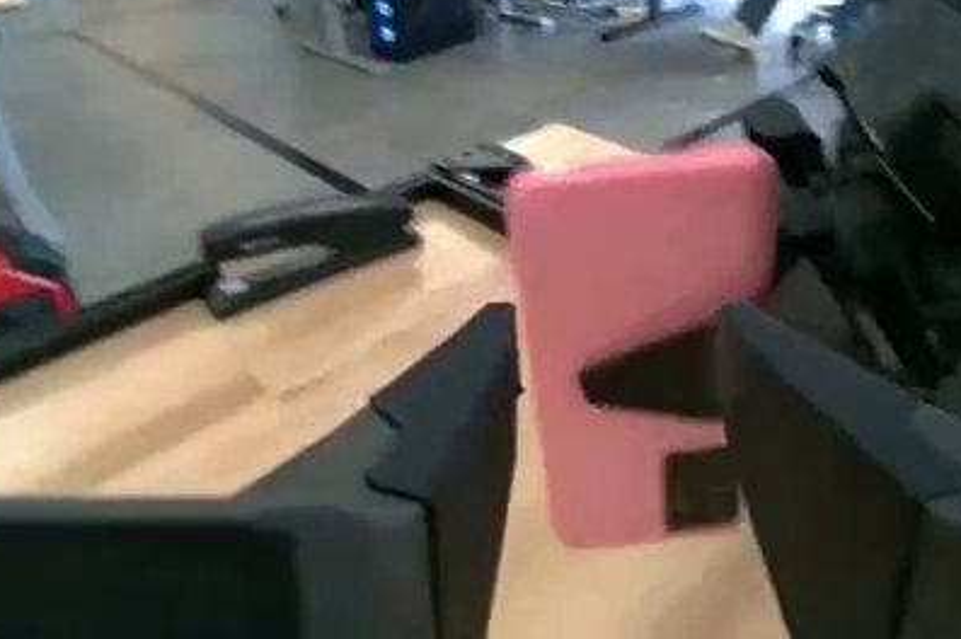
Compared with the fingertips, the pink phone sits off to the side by 1 cm right.
